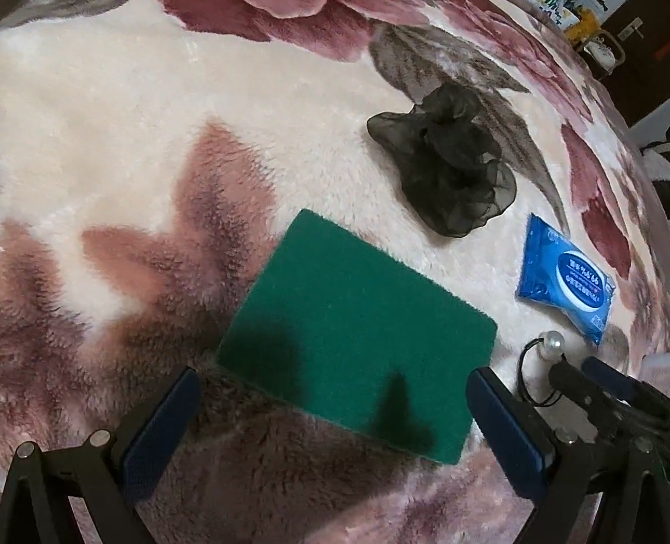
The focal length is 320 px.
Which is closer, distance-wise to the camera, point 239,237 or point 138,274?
point 138,274

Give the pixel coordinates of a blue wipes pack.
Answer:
[564, 286]

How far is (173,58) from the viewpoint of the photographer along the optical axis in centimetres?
18.4

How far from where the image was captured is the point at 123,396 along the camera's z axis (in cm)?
11.7

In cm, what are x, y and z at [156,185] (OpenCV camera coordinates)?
(-10.1, -5.0, 15.8)

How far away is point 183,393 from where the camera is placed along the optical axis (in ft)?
0.307

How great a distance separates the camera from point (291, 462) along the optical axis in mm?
137

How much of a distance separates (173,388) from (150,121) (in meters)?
0.168

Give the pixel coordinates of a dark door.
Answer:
[666,37]

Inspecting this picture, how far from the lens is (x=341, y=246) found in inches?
7.03

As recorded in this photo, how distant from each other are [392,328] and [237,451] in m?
0.104

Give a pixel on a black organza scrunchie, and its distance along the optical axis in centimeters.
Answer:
(447, 166), 16.3 centimeters

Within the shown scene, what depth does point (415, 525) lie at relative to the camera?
14.0cm

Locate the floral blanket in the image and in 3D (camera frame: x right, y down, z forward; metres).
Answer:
(131,140), at (-0.126, -0.082, 0.157)

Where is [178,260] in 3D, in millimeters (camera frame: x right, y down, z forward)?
(-80, -6, 151)

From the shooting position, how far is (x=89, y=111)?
0.485 ft

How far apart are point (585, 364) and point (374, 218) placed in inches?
8.77

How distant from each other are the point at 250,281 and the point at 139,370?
75 millimetres

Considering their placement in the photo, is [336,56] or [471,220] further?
[336,56]

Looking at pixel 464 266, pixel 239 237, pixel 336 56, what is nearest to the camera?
pixel 239 237

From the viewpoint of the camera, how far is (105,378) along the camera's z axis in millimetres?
115
